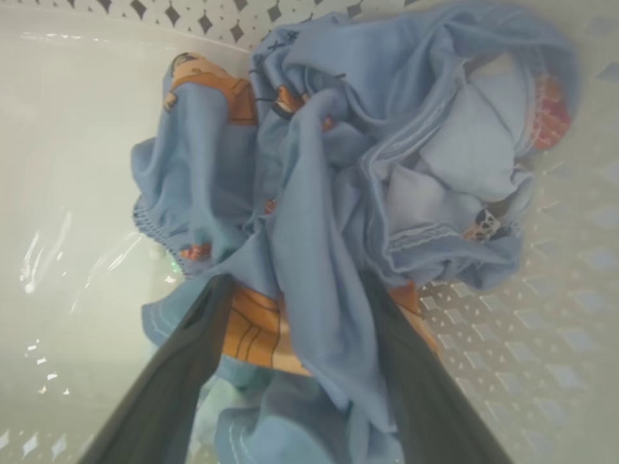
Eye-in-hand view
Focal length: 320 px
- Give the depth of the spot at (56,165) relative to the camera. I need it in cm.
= 12.7
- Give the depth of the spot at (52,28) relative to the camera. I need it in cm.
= 10.4
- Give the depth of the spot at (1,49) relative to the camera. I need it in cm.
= 10.6
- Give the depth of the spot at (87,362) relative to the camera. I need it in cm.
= 15.1
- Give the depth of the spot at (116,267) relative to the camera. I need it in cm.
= 14.6
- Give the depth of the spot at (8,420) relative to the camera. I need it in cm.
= 13.9
